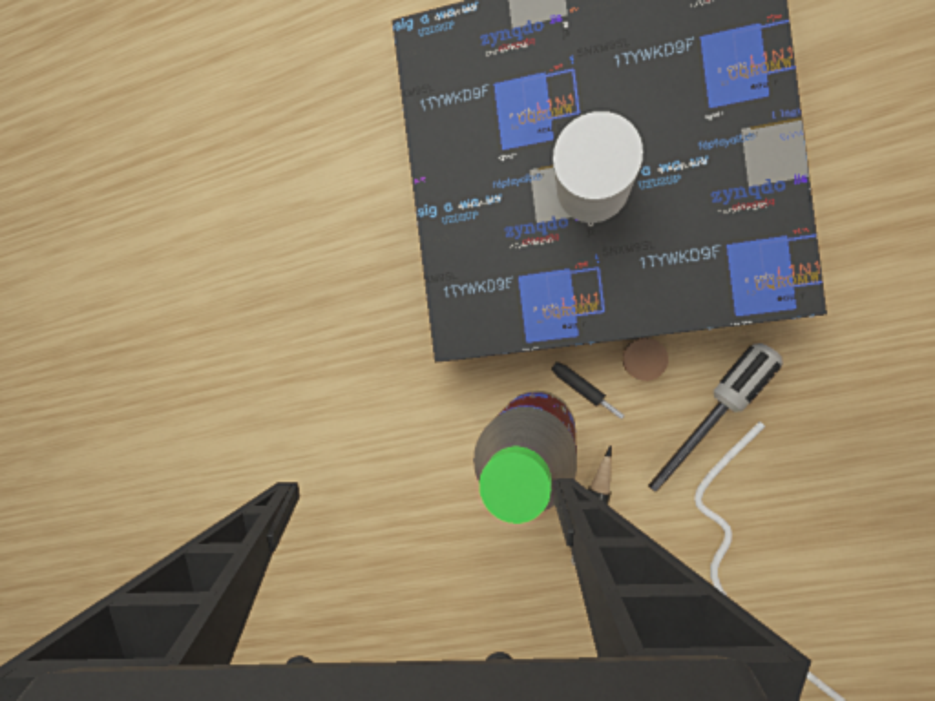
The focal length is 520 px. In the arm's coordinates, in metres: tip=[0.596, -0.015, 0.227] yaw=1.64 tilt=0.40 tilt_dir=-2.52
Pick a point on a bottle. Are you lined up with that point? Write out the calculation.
Bottle: at (521, 470)
Going straight down, the gripper lands at: (506, 405)
Offset right in the image ≈ 0.026 m
Offset up in the image ≈ -0.007 m
Image right, in the arm's axes = (cos(yaw), sin(yaw)) = (cos(1.64), sin(1.64)) = (-0.069, 0.998)
Image up, in the arm's axes = (-sin(yaw), cos(yaw)) = (-0.998, -0.069)
Move = offset right × image right + offset up × image up = 0.026 × (-0.069, 0.998) + (-0.007) × (-0.998, -0.069) = (0.005, 0.026) m
Target = tip + move = (0.596, -0.015) + (0.005, 0.026) = (0.601, 0.011) m
Distance to move = √(0.005² + 0.026²) = 0.026 m
Lined up (within 0.02 m)? 0.026 ≥ 0.02, so no
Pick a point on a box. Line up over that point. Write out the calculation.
Box: at (685, 205)
Going straight down, the gripper lands at: (506, 405)
Offset right in the image ≈ 0.112 m
Offset up in the image ≈ 0.126 m
Image right, in the arm's axes = (cos(yaw), sin(yaw)) = (cos(1.64), sin(1.64)) = (-0.069, 0.998)
Image up, in the arm's axes = (-sin(yaw), cos(yaw)) = (-0.998, -0.069)
Move = offset right × image right + offset up × image up = 0.112 × (-0.069, 0.998) + 0.126 × (-0.998, -0.069) = (-0.133, 0.103) m
Target = tip + move = (0.596, -0.015) + (-0.133, 0.103) = (0.463, 0.088) m
Distance to move = √((-0.133)² + 0.103²) = 0.168 m
Lined up to begin with (within 0.02 m)? 0.168 ≥ 0.02, so no
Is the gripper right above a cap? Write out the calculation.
Cap: at (645, 358)
Going straight down, the gripper lands at: (506, 405)
Offset right in the image ≈ 0.094 m
Offset up in the image ≈ 0.035 m
Image right, in the arm's axes = (cos(yaw), sin(yaw)) = (cos(1.64), sin(1.64)) = (-0.069, 0.998)
Image up, in the arm's axes = (-sin(yaw), cos(yaw)) = (-0.998, -0.069)
Move = offset right × image right + offset up × image up = 0.094 × (-0.069, 0.998) + 0.035 × (-0.998, -0.069) = (-0.041, 0.091) m
Target = tip + move = (0.596, -0.015) + (-0.041, 0.091) = (0.555, 0.076) m
Distance to move = √((-0.041)² + 0.091²) = 0.100 m
Lined up (within 0.02 m)? 0.100 ≥ 0.02, so no
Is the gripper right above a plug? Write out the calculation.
Plug: at (583, 387)
Going straight down, the gripper lands at: (506, 405)
Offset right in the image ≈ 0.054 m
Offset up in the image ≈ 0.014 m
Image right, in the arm's axes = (cos(yaw), sin(yaw)) = (cos(1.64), sin(1.64)) = (-0.069, 0.998)
Image up, in the arm's axes = (-sin(yaw), cos(yaw)) = (-0.998, -0.069)
Move = offset right × image right + offset up × image up = 0.054 × (-0.069, 0.998) + 0.014 × (-0.998, -0.069) = (-0.018, 0.053) m
Target = tip + move = (0.596, -0.015) + (-0.018, 0.053) = (0.578, 0.038) m
Distance to move = √((-0.018)² + 0.053²) = 0.056 m
Lined up (within 0.02 m)? 0.056 ≥ 0.02, so no
